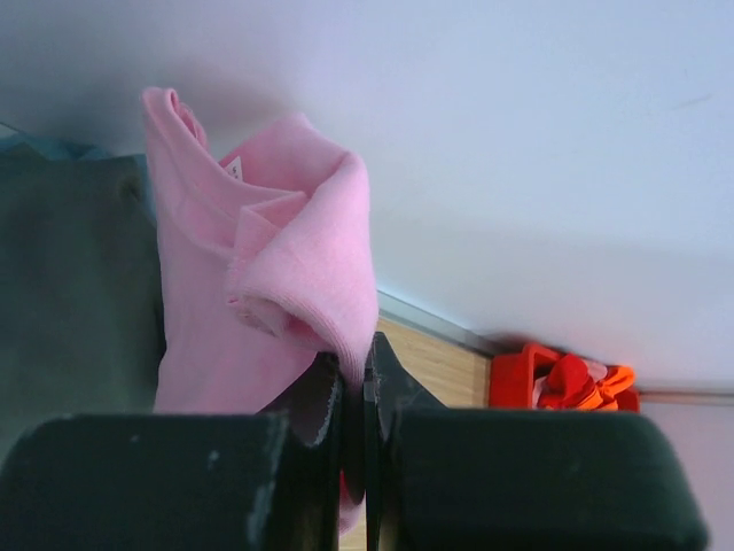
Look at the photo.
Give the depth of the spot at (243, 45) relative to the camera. Around 24 cm.
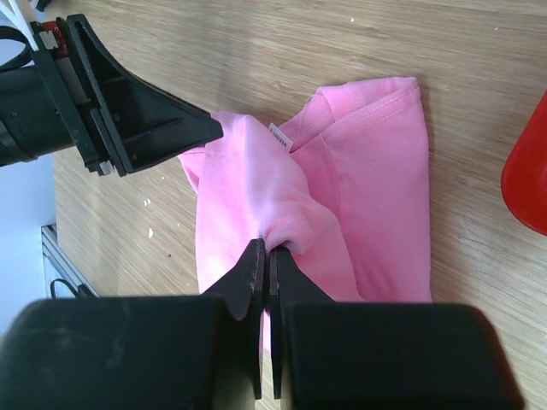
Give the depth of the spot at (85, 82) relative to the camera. Around 21 cm.
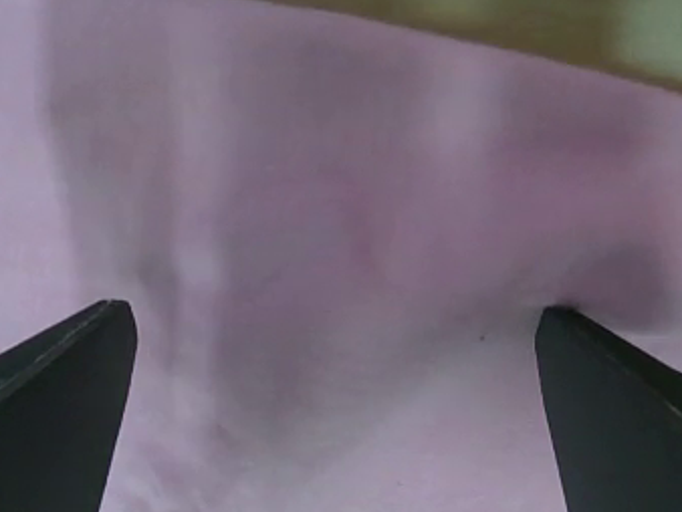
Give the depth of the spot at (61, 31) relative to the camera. Around 14 cm.
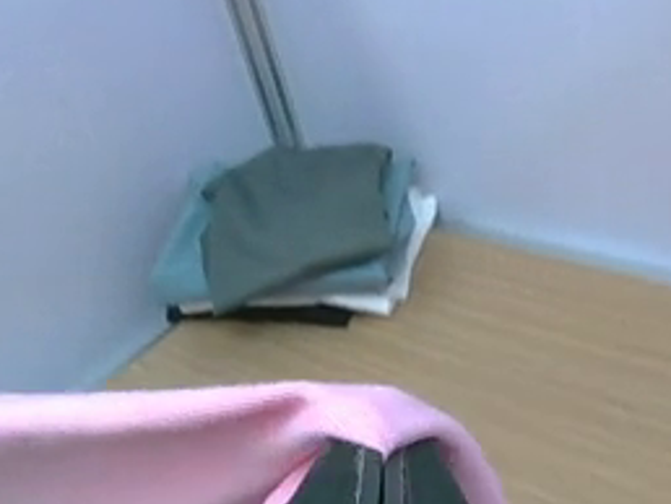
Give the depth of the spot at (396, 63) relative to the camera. Around 109 cm.
